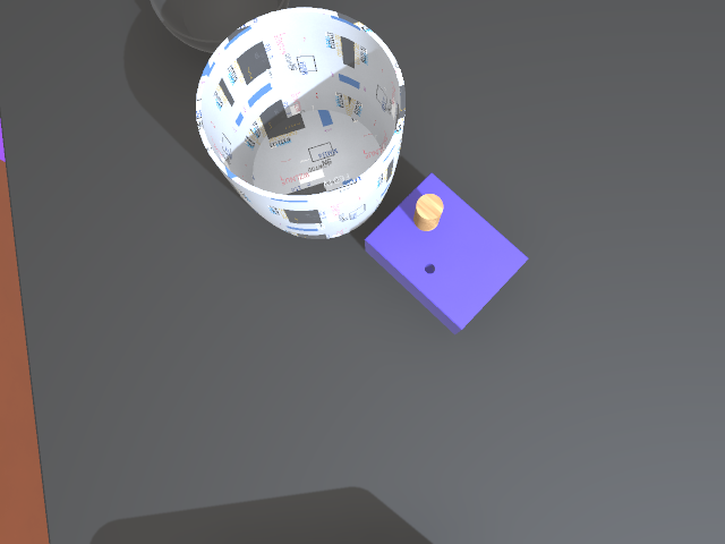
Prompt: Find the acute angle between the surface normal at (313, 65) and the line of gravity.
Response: 87 deg.

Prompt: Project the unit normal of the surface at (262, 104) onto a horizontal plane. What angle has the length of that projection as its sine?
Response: 84 deg.

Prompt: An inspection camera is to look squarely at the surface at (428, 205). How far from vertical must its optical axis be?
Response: 0 deg.

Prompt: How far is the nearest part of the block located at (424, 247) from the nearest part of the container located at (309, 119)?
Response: 0.8 cm.

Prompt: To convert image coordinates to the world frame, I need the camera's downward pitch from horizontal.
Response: 78 deg.

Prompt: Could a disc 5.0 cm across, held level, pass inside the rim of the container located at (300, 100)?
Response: Yes.

